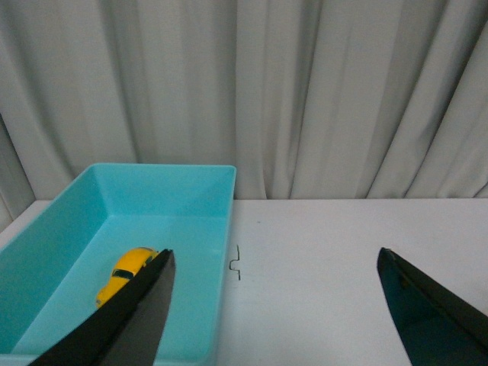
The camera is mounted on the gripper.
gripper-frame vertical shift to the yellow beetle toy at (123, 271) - down: 21.0 centimeters
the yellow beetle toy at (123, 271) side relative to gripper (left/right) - left
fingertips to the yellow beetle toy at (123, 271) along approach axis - 19.7 centimeters
